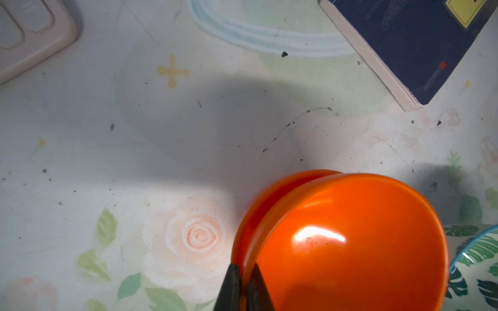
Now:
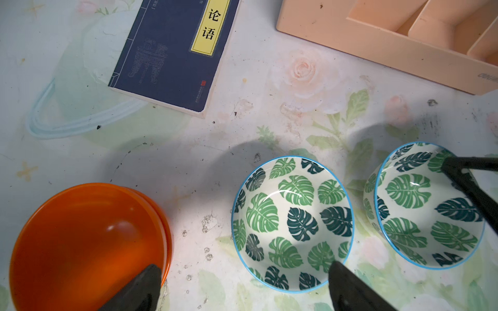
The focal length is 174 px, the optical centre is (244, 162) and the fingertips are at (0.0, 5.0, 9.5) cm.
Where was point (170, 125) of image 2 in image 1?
[367, 100]
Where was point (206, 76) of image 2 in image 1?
[449, 57]
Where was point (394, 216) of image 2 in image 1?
out of view
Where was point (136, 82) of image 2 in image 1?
[362, 13]
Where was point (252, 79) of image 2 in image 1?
[475, 87]
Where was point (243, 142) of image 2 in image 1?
[429, 163]
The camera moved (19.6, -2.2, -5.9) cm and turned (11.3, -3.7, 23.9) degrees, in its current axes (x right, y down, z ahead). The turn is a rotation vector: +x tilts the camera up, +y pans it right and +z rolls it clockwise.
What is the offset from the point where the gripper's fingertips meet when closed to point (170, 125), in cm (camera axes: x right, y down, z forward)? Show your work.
Match in image 1: (367, 100)
Lens distortion: small
With the camera's turn undone = (367, 100) rotated by (-11.3, 3.7, -23.9) degrees = (346, 90)
Disparity in x = 346 − 170 = 176 px
Pixels from centre = 346 − 244 = 102 px
Depth = (focal length × move right − pixels from centre × move ahead) / disparity = (174 × 19.6 − 102 × (-5.9)) / 176 = (3410.4 − (-601.8)) / 176 = 4012.2 / 176 = 22.8 cm
Right of the camera ≈ -9.7 cm
Down from the camera ≈ -4.6 cm
Offset = (right, down, depth) − fingertips = (-9.7, -4.6, 22.8) − (0.0, 5.0, 9.5) = (-9.7, -9.6, 13.3) cm
Would closing now pinch that exact spot? no
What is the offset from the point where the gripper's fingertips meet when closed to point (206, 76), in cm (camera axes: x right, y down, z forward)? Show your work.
Match in image 1: (449, 57)
Lens distortion: small
With the camera's turn undone = (449, 57) rotated by (-11.3, 3.7, -23.9) degrees = (396, 25)
Disparity in x = 396 − 206 = 190 px
Pixels from centre = 396 − 244 = 152 px
Depth = (focal length × move right − pixels from centre × move ahead) / disparity = (174 × 19.6 − 152 × (-5.9)) / 190 = (3410.4 − (-896.8)) / 190 = 4307.2 / 190 = 22.7 cm
Right of the camera ≈ -4.9 cm
Down from the camera ≈ -10.6 cm
Offset = (right, down, depth) − fingertips = (-4.9, -10.6, 22.7) − (0.0, 5.0, 9.5) = (-4.9, -15.6, 13.2) cm
Would closing now pinch that exact spot? no
